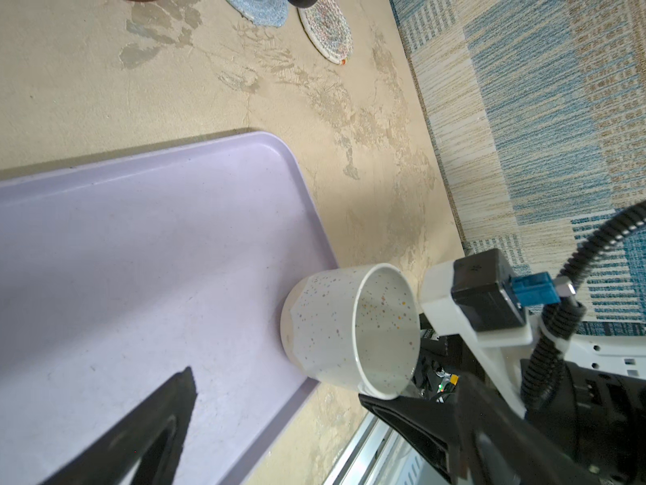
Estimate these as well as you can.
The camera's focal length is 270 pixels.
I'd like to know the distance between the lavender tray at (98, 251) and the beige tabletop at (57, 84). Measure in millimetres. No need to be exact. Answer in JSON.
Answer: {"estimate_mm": 101}
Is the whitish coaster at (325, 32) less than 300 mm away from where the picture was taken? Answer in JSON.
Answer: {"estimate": false}
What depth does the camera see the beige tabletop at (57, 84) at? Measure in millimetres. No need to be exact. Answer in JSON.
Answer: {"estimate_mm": 166}
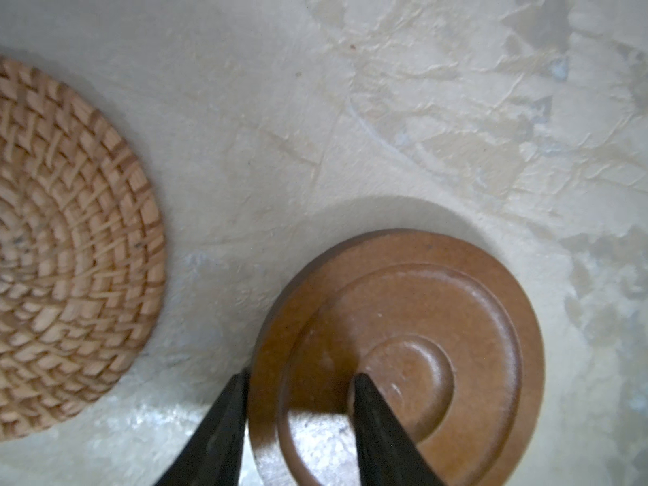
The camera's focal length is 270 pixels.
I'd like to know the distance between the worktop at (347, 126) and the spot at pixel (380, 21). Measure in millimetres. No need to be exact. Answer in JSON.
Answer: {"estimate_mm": 35}
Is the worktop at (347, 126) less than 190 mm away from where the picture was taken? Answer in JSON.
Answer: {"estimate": true}
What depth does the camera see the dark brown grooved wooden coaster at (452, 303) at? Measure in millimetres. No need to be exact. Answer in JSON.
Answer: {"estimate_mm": 99}
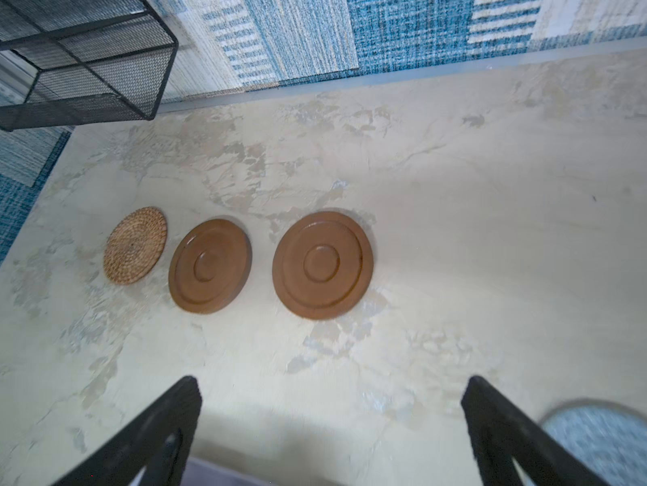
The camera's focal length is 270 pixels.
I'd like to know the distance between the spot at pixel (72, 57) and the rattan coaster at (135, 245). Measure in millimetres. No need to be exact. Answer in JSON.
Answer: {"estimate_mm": 314}
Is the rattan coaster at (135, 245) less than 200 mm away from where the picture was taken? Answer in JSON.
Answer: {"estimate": false}
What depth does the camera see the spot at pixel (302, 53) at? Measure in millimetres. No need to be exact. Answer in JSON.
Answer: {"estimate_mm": 388}
